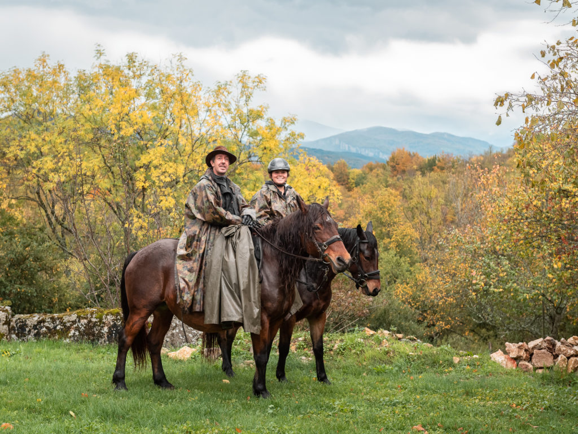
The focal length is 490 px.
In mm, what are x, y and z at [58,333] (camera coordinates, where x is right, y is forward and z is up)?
(-4564, 9766, -2313)

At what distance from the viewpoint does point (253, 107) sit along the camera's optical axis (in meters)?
20.4

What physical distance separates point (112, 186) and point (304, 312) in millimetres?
13457

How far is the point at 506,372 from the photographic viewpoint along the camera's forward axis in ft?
27.3

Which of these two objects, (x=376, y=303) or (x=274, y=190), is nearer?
(x=274, y=190)

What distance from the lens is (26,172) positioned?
20250 millimetres

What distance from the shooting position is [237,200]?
22.5 ft

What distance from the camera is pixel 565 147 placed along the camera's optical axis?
620cm

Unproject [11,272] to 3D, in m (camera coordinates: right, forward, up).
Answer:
(-6.91, 12.25, -1.37)

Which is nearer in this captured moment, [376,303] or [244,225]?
[244,225]

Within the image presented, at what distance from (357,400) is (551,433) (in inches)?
87.1

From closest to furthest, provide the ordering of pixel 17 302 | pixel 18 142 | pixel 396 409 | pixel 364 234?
pixel 396 409
pixel 364 234
pixel 17 302
pixel 18 142

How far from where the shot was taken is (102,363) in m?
8.03

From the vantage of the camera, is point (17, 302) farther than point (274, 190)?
Yes

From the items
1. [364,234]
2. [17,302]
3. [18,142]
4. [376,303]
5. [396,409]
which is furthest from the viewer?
[18,142]

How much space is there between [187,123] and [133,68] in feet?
13.7

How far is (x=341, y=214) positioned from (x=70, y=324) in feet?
118

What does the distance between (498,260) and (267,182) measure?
1100cm

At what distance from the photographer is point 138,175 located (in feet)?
50.4

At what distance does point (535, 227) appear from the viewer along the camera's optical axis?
1236 cm

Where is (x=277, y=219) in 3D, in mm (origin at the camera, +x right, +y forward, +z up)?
(-158, 7070, -36)

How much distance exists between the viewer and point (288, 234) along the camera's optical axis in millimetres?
6305

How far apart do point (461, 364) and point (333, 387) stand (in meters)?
3.03
